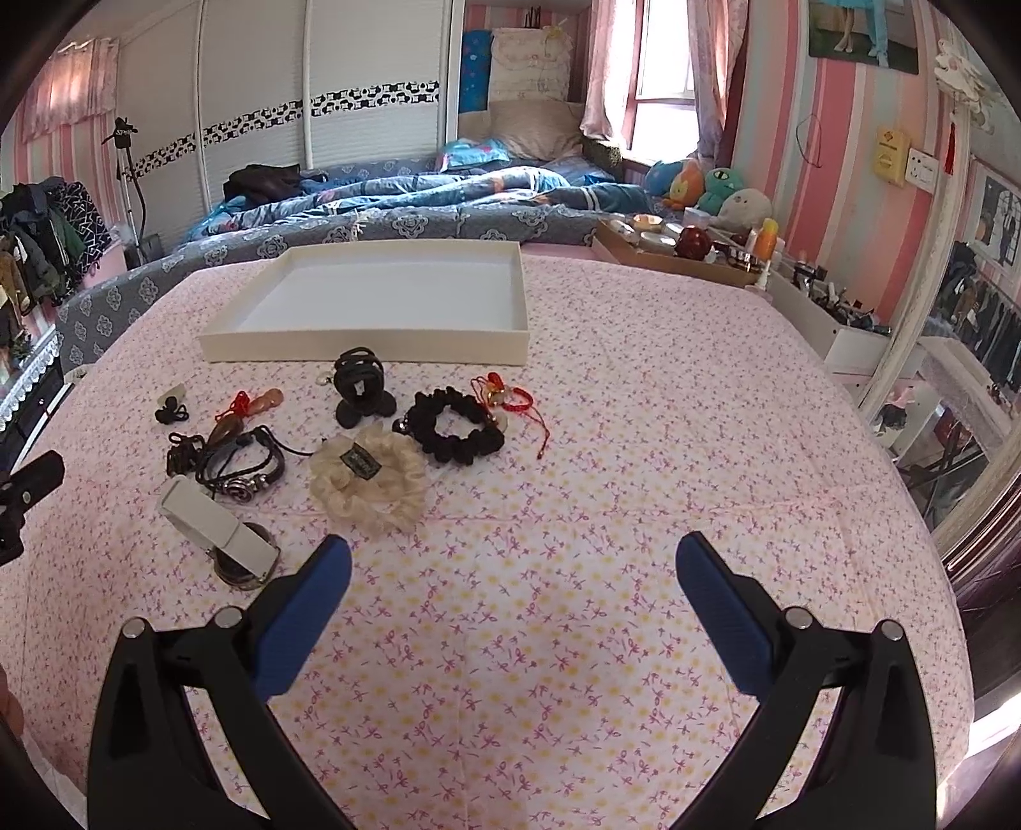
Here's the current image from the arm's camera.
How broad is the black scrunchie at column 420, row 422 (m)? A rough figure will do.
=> 0.06 m.
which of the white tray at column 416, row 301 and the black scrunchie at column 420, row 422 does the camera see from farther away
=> The white tray.
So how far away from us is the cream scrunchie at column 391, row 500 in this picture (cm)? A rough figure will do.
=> 22 cm.
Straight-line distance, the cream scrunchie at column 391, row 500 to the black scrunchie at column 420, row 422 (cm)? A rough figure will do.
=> 6 cm.
